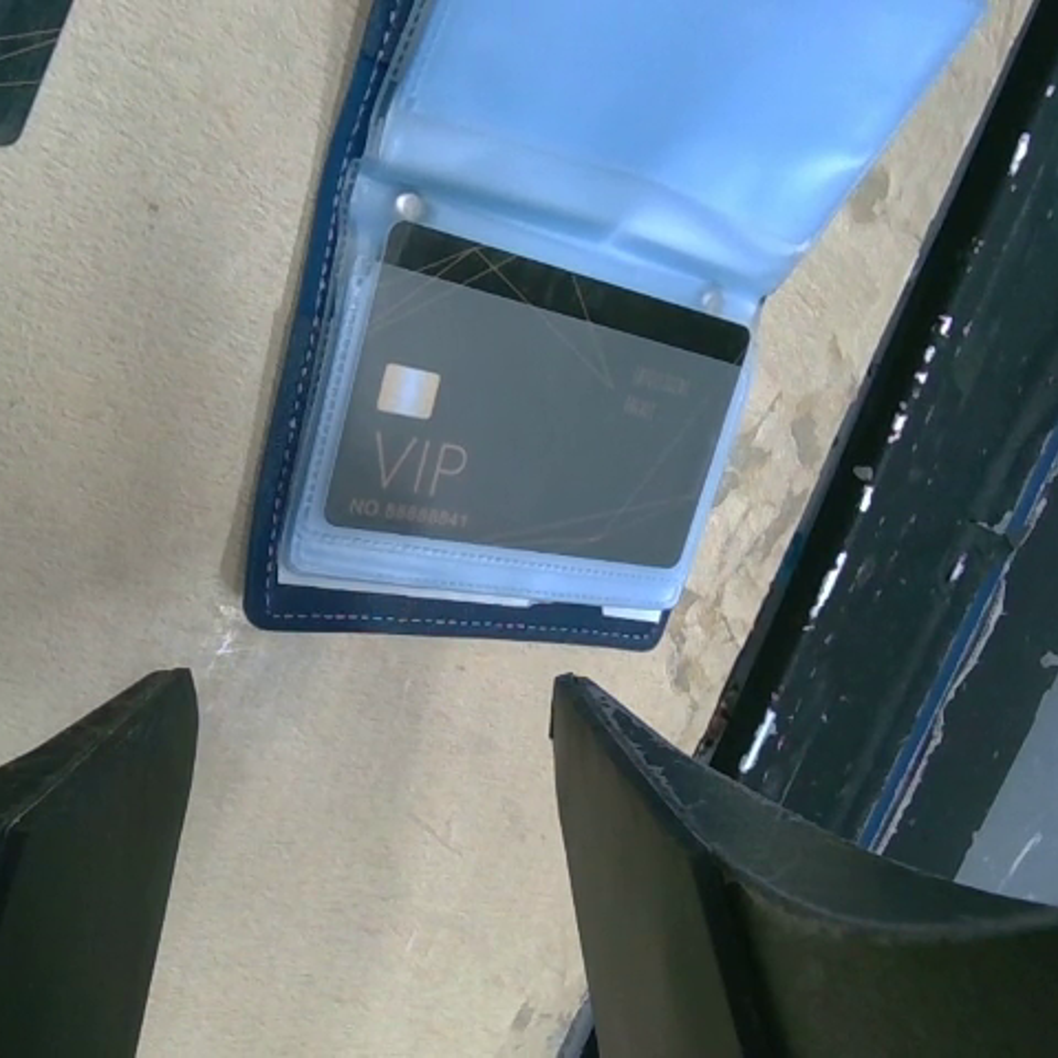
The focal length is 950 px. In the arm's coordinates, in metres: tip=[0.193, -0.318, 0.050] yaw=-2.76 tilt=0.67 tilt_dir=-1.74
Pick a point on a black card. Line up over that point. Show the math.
Black card: pixel (545, 384)
Where the gripper would land: (308, 620)
Error right in the picture ≈ 0.047 m
Error up in the picture ≈ 0.042 m
Picture right, in the arm's axes = (cos(yaw), sin(yaw)) = (cos(-2.76), sin(-2.76)) = (-0.928, -0.372)
Picture up, in the arm's axes = (-sin(yaw), cos(yaw)) = (0.372, -0.928)
Move = error right × picture right + error up × picture up = 0.047 × (-0.928, -0.372) + 0.042 × (0.372, -0.928) = (-0.028, -0.056) m
New position = tip + move = (0.193, -0.318) + (-0.028, -0.056) = (0.165, -0.374) m
Length of the move = √((-0.028)² + (-0.056)²) = 0.063 m
Lined up before the move (within 0.02 m)? 0.063 ≥ 0.02, so no
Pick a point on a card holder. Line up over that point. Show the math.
Card holder: pixel (538, 148)
Where the gripper would land: (308, 620)
Error right in the picture ≈ 0.041 m
Error up in the picture ≈ 0.084 m
Picture right, in the arm's axes = (cos(yaw), sin(yaw)) = (cos(-2.76), sin(-2.76)) = (-0.928, -0.372)
Picture up, in the arm's axes = (-sin(yaw), cos(yaw)) = (0.372, -0.928)
Move = error right × picture right + error up × picture up = 0.041 × (-0.928, -0.372) + 0.084 × (0.372, -0.928) = (-0.007, -0.093) m
New position = tip + move = (0.193, -0.318) + (-0.007, -0.093) = (0.186, -0.411) m
Length of the move = √((-0.007)² + (-0.093)²) = 0.093 m
Lined up before the move (within 0.02 m)? 0.093 ≥ 0.02, so no
